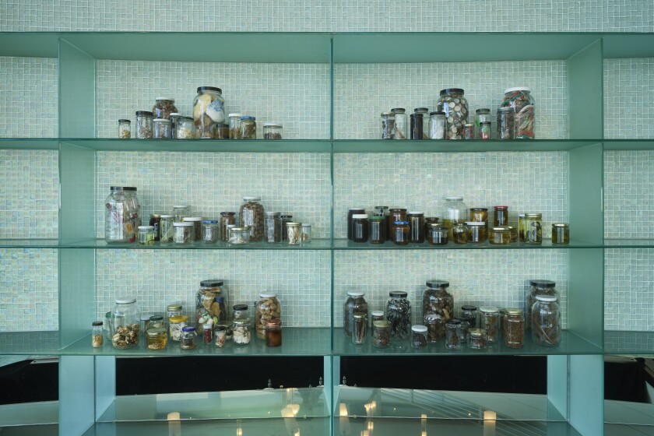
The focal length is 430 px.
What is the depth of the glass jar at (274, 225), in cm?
187.0
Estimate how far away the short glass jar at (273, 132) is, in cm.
183.8
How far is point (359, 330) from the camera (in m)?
1.797
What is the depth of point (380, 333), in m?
1.776
